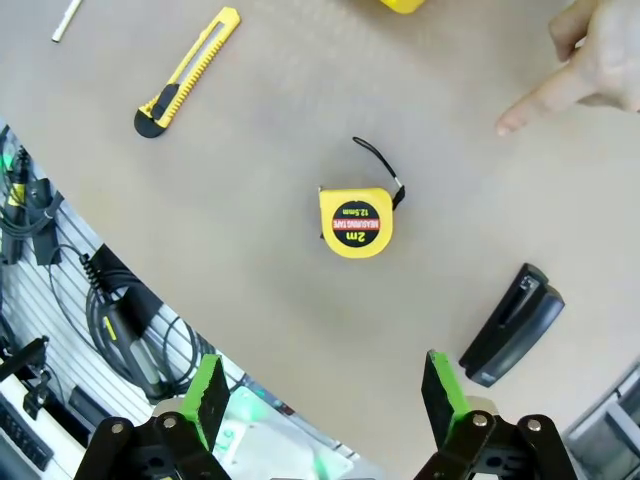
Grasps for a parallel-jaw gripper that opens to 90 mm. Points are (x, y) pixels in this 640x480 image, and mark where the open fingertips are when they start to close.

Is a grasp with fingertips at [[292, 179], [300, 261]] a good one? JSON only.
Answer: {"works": false, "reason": "misses"}

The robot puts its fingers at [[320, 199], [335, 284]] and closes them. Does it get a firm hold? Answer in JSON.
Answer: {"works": false, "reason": "finger_hits_object"}

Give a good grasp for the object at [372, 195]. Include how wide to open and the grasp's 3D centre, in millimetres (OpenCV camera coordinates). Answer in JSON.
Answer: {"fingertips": [[311, 223], [403, 217]], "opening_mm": 79, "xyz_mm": [32, -24, 308]}

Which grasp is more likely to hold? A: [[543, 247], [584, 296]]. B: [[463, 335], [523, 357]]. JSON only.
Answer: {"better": "B", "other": "misses"}

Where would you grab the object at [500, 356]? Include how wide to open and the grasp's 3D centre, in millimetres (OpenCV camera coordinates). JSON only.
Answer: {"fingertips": [[470, 325], [517, 366]], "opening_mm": 75, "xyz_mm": [166, 93, 308]}

